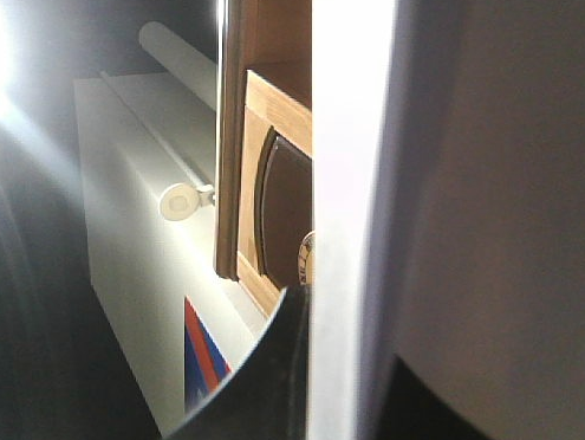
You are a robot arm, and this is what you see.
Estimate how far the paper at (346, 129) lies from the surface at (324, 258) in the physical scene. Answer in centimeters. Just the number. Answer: 2.0
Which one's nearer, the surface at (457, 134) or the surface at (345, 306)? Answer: surface at (345, 306)
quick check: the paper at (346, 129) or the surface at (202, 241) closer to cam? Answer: paper at (346, 129)
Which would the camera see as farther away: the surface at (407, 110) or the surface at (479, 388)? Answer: surface at (479, 388)
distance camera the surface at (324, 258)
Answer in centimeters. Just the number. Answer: 8.5
